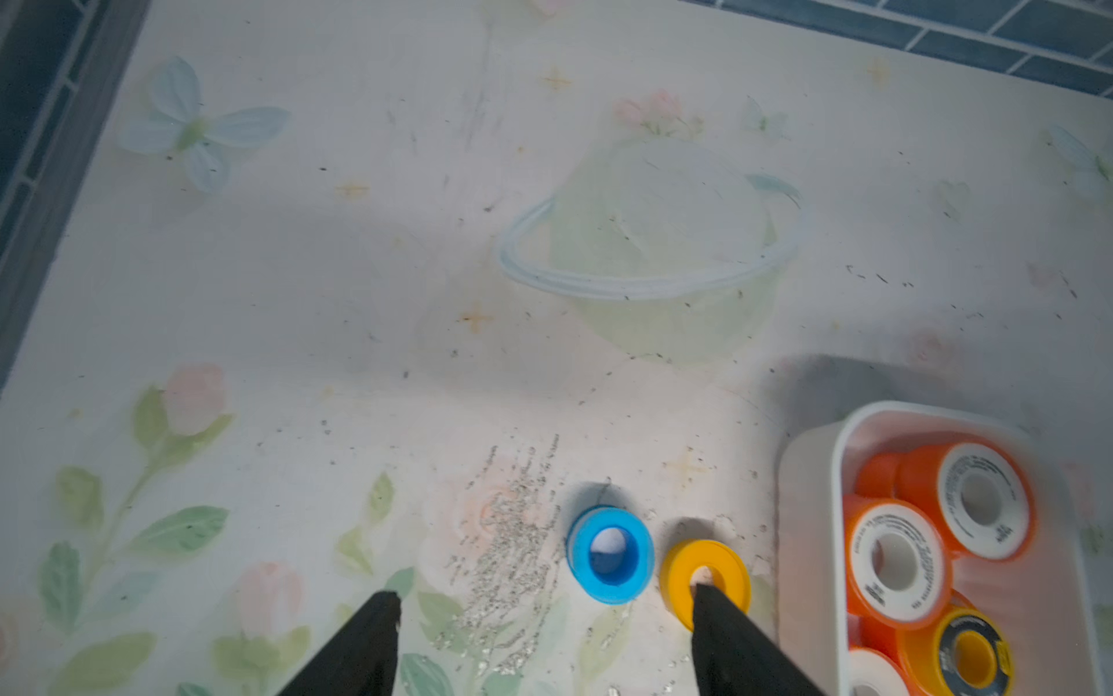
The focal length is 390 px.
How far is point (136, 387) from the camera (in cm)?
25.7
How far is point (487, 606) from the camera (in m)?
0.255
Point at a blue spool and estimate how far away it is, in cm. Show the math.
Location: (616, 586)
Endpoints: (567, 555), (654, 555)
Apparent size = 654 - 567 = 87 px
Real size ~ 5.7 cm
Depth = focal length * real size / apparent size = 390 * 5.7 / 87 = 25.6 cm
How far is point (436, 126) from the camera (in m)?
0.322
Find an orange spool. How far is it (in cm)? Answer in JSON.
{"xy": [898, 564], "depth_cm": 24.8}
